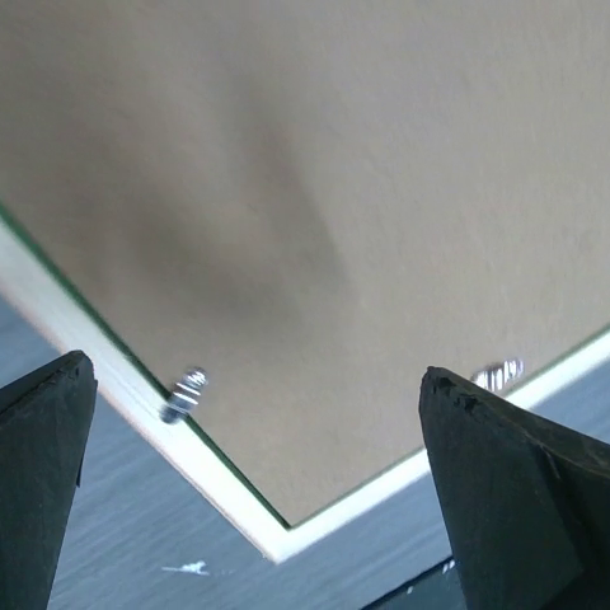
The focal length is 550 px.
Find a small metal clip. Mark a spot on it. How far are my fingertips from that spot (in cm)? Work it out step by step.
Where the fingertips would meet: at (257, 374), depth ≈ 14.9 cm
Small metal clip: at (188, 388), depth ≈ 19.2 cm
Ahead = object depth − fingertip depth = 19.2 − 14.9 = 4.3 cm
Right of the fingertips ≈ -2.5 cm
Down from the fingertips ≈ 1.0 cm
Distance = √(ahead² + right² + down²) = √(4.3² + (-2.5)² + 1.0²) = 5.1 cm
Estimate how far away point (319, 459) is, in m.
0.222
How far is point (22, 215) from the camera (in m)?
0.154
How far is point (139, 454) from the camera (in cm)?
22.1
